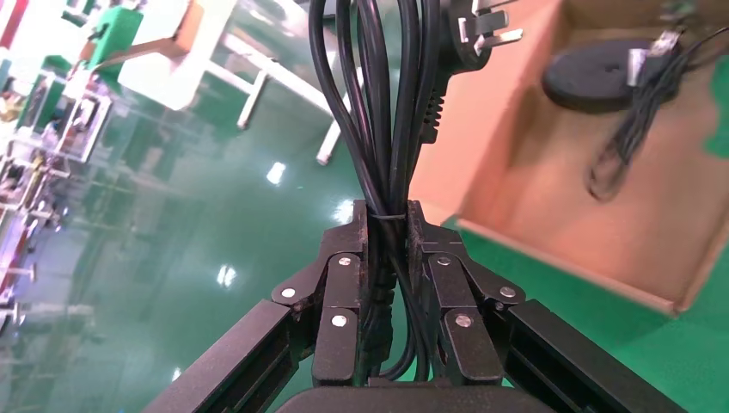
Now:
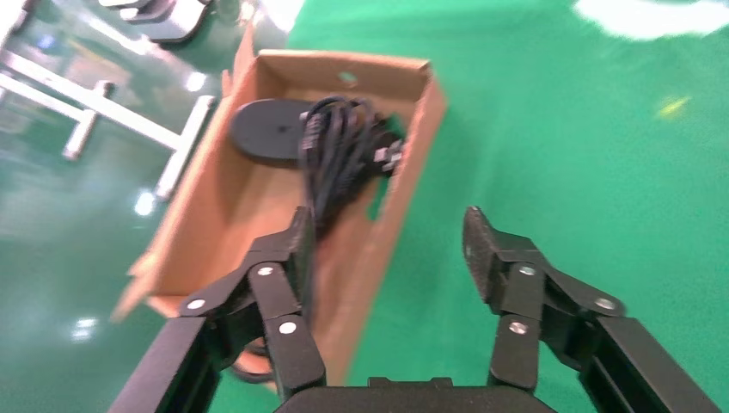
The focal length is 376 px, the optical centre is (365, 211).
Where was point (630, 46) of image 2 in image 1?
out of view
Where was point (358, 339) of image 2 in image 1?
[699, 267]
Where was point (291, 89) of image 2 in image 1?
[594, 32]
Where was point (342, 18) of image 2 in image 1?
out of view
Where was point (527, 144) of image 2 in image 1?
out of view
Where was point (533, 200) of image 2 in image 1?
out of view
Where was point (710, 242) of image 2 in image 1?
out of view
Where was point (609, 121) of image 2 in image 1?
out of view
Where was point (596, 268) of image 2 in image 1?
out of view
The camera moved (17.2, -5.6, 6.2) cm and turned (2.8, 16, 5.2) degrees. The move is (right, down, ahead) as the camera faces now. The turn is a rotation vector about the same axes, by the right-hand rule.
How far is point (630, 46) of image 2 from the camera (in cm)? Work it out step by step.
Same point in image 1: out of view, so can't triangulate
Depth by eye: about 24.7 cm
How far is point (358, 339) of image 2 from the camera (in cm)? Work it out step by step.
Same point in image 1: (699, 267)
Lens distortion: small
Corrected for the turn = (699, 267) rotated by (-2.8, -16, -5.2) degrees = (550, 253)
Shift in x = 550 - 358 = 192 px
Pixels from centre = 550 - 365 = 185 px
Depth = (focal length * move right - pixels from centre * move ahead) / shift = (376 * 17.2 - 185 * 6.2) / 192 = (6467.2 - 1147) / 192 = 5320.2 / 192 = 27.7 cm
